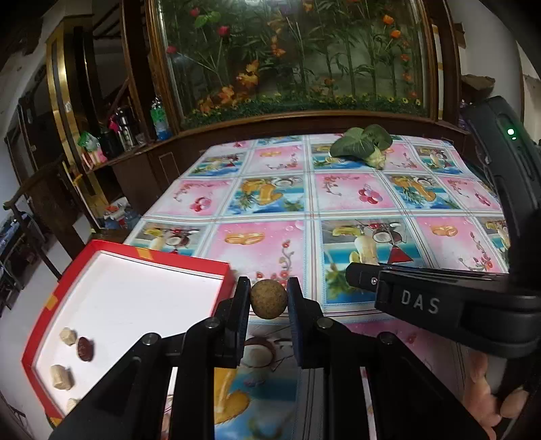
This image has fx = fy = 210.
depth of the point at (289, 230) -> Estimated at 10.6 in.
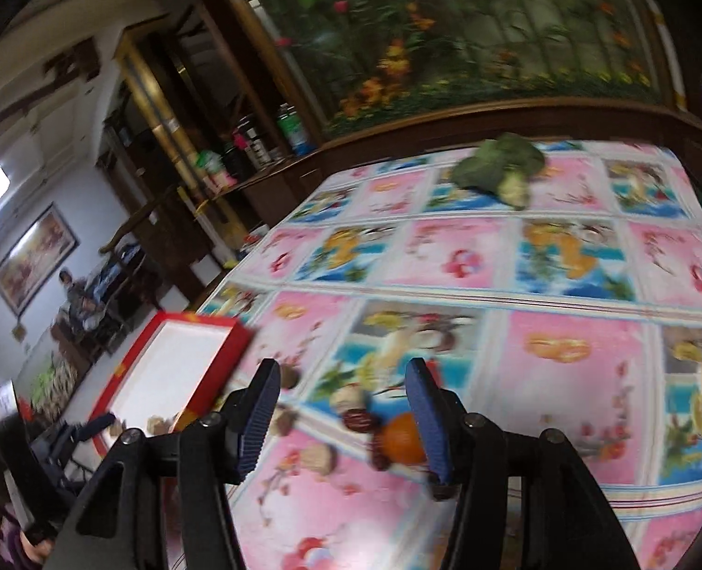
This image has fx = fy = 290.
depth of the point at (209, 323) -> Estimated at 14.1 in.
